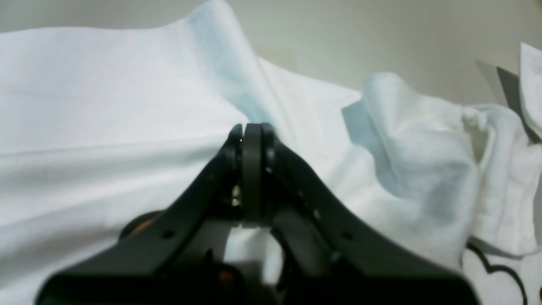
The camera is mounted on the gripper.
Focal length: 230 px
| camera distance difference the spot at <494, 32> vs the spot at <186, 201> (cm) | 17.7 |
